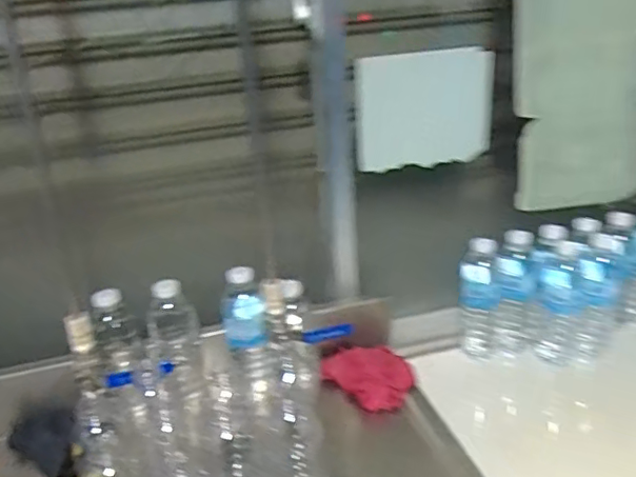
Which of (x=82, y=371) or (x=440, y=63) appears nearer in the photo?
(x=82, y=371)

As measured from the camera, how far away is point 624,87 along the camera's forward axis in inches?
37.44

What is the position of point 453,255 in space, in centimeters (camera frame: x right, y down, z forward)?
(25.8, 3.2, 115.9)

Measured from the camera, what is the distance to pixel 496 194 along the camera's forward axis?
1.150m

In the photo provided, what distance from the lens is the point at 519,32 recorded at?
87.8cm

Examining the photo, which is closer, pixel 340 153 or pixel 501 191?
pixel 340 153

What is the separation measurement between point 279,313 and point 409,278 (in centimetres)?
40.1

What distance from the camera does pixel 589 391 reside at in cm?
104.0

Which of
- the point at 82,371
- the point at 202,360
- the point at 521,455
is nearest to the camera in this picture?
the point at 82,371

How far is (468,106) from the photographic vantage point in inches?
35.55

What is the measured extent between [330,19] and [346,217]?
0.914ft

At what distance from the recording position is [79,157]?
37.83 inches

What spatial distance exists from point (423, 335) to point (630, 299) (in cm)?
38.4

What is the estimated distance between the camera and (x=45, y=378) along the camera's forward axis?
86.0cm

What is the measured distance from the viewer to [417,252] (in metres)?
1.141

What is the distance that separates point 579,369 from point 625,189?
0.311m

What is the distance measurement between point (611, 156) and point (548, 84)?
176mm

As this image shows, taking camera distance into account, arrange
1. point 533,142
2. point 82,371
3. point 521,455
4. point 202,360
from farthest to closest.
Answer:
point 521,455 > point 533,142 > point 202,360 > point 82,371

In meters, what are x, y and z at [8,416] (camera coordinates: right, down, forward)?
(-0.428, 0.246, 0.835)

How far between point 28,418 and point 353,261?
1.651ft

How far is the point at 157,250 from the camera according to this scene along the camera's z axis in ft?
3.687

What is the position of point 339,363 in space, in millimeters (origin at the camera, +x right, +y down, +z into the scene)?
(32, 187, 908)

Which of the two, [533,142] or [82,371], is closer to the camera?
[82,371]
